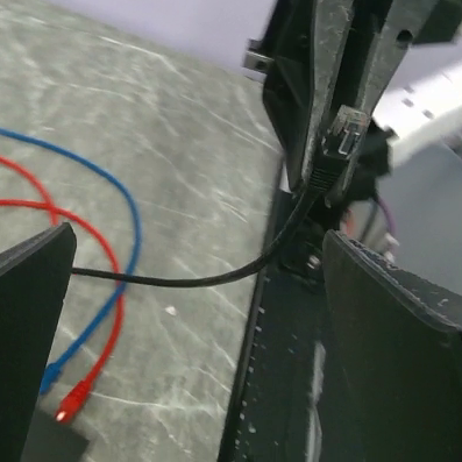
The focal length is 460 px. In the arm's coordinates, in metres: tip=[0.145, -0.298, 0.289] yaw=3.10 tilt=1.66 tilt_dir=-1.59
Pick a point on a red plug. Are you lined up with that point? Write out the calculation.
Red plug: at (72, 403)
Where the gripper would land if lowered vertically: (112, 458)
Gap right in the picture ≈ -0.036 m
Gap up in the picture ≈ 0.029 m
Picture right, in the arm's axes = (cos(yaw), sin(yaw)) = (cos(3.10), sin(3.10)) = (-0.999, 0.042)
Picture up, in the arm's axes = (-sin(yaw), cos(yaw)) = (-0.042, -0.999)
Move = gap right × picture right + gap up × picture up = -0.036 × (-0.999, 0.042) + 0.029 × (-0.042, -0.999) = (0.035, -0.030) m
New position = tip + move = (0.145, -0.298) + (0.035, -0.030) = (0.180, -0.328) m
Distance to move = √(0.035² + (-0.030)²) = 0.046 m
Lined up (within 0.02 m)? 0.046 ≥ 0.02, so no
